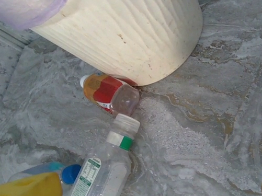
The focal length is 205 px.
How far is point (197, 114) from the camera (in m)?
0.30
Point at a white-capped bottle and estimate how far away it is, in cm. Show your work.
Pixel: (104, 180)
Endpoints: (84, 162), (125, 181)
Apparent size = sqrt((125 - 84)**2 + (181 - 162)**2) = 45 px
Real size ~ 6.7 cm
Distance = focal length * real size / apparent size = 205 * 6.7 / 45 = 30.5 cm
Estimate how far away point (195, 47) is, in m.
0.35
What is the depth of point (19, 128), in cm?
54.4
